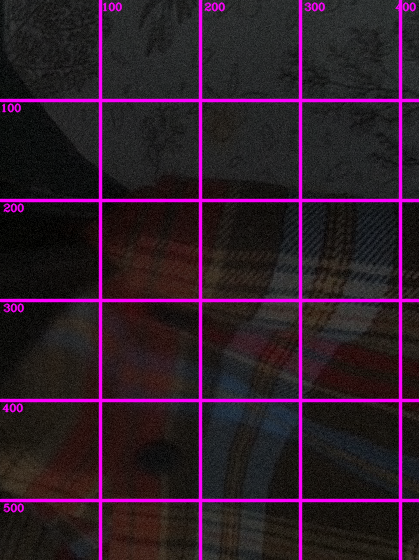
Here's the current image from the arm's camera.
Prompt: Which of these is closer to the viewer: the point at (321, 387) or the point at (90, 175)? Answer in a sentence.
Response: From the camera's viewpoint, the closer of the point at (321, 387) and the point at (90, 175) is the point at (90, 175).

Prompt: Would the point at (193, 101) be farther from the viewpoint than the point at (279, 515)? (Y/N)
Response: Y.

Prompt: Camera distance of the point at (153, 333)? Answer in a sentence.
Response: Along the camera's viewing axis, the point at (153, 333) is 17.3 cm out.

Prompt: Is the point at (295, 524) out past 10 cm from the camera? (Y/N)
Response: Y.

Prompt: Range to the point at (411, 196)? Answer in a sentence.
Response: Along the camera's viewing axis, the point at (411, 196) is 23.2 cm out.

